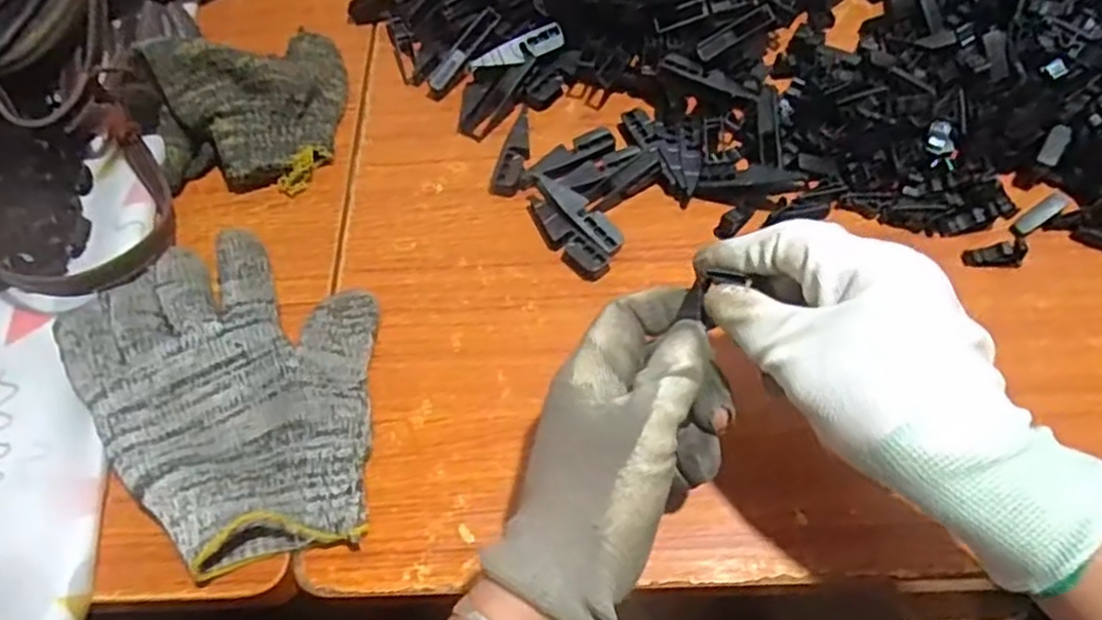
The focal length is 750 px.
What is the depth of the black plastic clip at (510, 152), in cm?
47.2
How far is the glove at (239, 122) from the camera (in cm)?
47.5
